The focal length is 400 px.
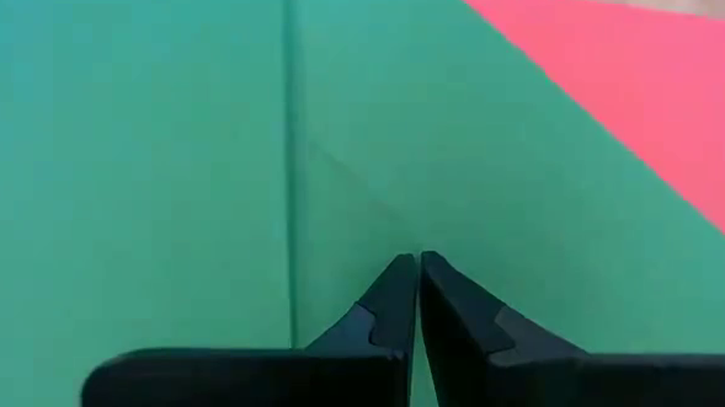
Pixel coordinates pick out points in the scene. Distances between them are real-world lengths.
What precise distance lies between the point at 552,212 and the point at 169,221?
114 millimetres

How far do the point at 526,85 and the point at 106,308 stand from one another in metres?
0.14

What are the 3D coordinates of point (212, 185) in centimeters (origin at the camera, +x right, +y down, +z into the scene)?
(-4.4, -0.5, 11.9)

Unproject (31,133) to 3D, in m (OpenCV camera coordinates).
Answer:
(-0.100, -0.021, 0.121)

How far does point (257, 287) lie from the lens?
113 millimetres

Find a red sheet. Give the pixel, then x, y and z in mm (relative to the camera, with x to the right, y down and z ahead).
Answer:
(627, 95), at (83, -34, 122)

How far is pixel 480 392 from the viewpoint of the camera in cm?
6.0

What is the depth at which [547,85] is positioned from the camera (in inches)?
4.88

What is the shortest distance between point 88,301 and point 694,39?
0.644ft

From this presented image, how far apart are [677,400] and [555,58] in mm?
115

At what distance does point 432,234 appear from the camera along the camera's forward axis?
0.383ft

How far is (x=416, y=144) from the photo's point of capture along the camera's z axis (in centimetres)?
12.1

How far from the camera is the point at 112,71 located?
124mm

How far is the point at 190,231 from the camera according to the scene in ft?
0.38

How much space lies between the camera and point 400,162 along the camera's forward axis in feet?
0.39
